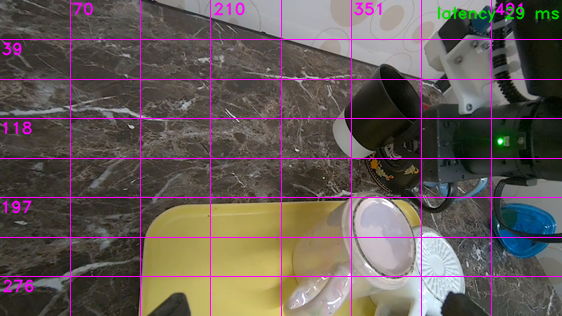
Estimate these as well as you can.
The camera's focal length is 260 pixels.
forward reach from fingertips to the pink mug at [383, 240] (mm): 114
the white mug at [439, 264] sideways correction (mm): right by 139
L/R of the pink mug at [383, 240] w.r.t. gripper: right
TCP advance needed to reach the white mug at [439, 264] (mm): 149
